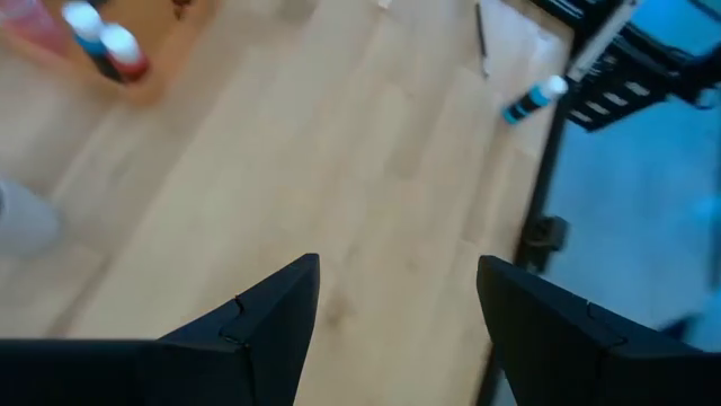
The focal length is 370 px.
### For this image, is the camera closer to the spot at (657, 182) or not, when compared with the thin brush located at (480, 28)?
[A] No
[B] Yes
A

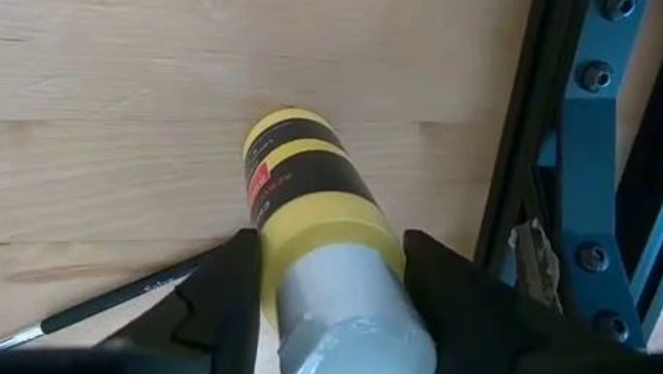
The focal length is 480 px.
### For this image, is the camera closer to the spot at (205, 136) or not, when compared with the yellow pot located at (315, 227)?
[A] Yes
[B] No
B

